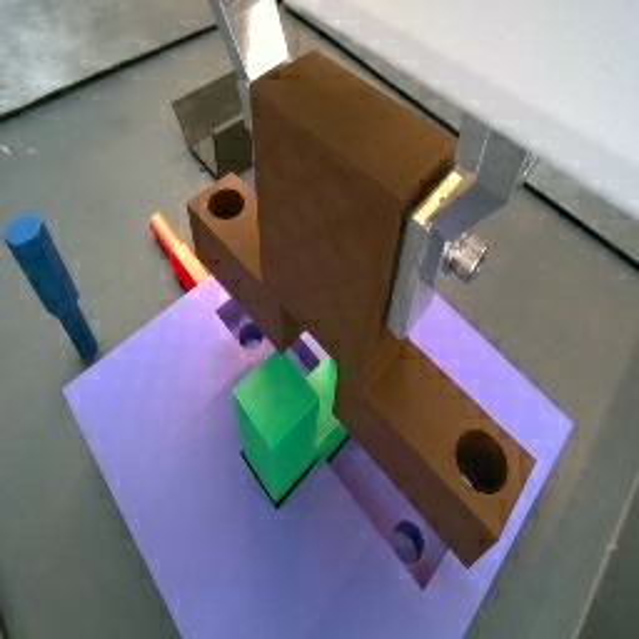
Estimate depth: the green block seen at column 290, row 415. 7.1 inches
What is the depth value of the red peg seen at column 175, row 245? 13.7 inches
Is the surface at column 23, row 453 in front of the surface at column 378, row 602, as seen from the camera? (yes/no) no
In this image, which is closer: the surface at column 91, row 178 or the surface at column 118, row 495? the surface at column 118, row 495
Quick one: depth of the surface at column 570, row 502? 10.9 inches
Does the surface at column 208, row 225 lie farther from the camera than the surface at column 320, row 283? (yes/no) yes
